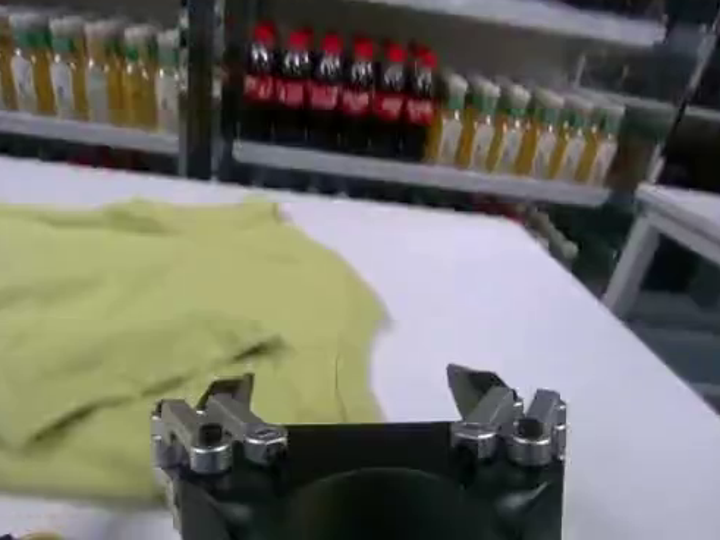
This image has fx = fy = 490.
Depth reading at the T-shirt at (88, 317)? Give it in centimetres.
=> 31.2 centimetres
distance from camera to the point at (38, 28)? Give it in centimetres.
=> 97.7 centimetres
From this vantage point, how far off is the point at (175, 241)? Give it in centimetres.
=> 42.3 centimetres
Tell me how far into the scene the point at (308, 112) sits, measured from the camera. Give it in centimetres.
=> 106.7 centimetres
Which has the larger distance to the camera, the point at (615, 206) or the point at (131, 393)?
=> The point at (615, 206)
